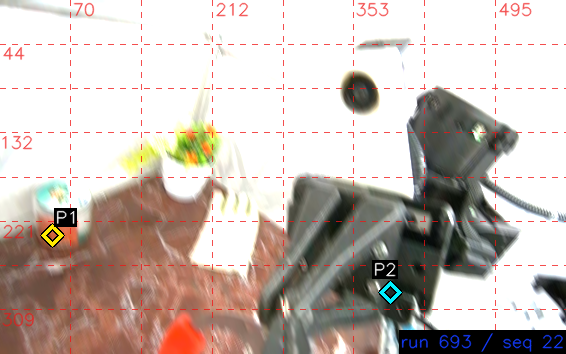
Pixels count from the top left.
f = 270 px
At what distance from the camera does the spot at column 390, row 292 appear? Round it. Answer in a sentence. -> The spot at column 390, row 292 sits about 15 centimetres away.
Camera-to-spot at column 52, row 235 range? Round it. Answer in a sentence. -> The spot at column 52, row 235 sits about 48 centimetres away.
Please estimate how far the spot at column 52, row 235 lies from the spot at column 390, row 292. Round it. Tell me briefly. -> 58 centimetres or so.
